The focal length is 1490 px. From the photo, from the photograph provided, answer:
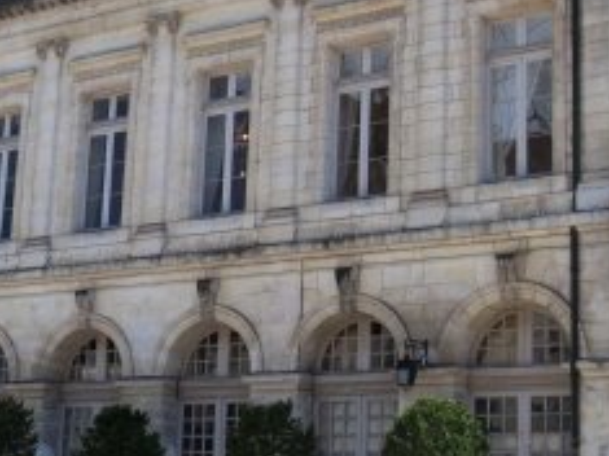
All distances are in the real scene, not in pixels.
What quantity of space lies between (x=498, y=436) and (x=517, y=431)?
0.92ft

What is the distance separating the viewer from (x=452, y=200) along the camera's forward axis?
20.4m

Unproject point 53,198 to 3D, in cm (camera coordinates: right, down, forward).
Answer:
(-414, -49, 2443)

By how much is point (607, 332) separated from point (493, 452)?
2.37 metres

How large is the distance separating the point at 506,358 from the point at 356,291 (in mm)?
2210

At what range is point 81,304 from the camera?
23.3 meters

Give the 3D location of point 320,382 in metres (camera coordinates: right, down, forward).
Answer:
(0.21, 2.15, 21.10)

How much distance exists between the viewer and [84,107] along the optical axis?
2465cm

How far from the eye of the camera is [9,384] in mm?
23924

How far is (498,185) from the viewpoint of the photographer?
2007cm

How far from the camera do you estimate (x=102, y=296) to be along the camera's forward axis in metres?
23.2

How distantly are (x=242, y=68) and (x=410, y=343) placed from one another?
558cm

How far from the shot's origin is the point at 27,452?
22.4 m

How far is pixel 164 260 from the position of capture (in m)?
22.5

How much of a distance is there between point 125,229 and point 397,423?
21.1 feet

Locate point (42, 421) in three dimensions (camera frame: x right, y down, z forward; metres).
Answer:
(-4.13, 3.05, 23.44)

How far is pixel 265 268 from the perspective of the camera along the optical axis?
21602 mm

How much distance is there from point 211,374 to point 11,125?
6436 mm

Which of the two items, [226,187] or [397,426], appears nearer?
[397,426]

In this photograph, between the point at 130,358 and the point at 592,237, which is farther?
the point at 130,358
